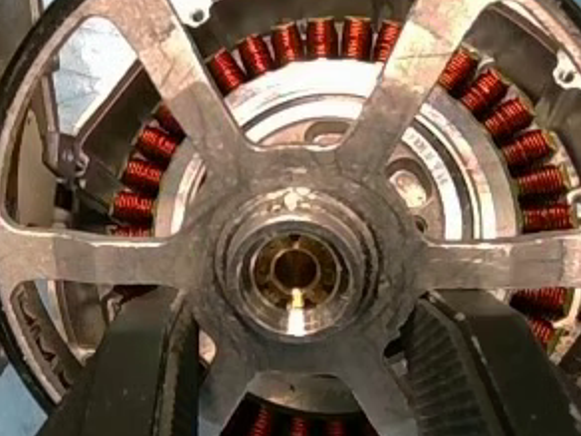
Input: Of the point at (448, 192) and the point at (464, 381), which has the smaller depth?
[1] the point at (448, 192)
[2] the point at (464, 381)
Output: 2
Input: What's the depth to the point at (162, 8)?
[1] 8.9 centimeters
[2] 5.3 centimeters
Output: 1
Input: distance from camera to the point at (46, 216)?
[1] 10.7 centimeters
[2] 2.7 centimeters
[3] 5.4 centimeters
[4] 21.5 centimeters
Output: 1
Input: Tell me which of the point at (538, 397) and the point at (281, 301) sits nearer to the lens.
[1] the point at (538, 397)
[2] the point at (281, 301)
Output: 1
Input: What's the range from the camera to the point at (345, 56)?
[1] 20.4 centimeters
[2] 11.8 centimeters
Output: 2
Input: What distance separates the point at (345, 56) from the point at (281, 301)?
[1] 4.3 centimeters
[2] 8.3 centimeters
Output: 1
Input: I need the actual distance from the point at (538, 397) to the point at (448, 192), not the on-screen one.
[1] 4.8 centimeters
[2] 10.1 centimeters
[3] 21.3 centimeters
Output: 1
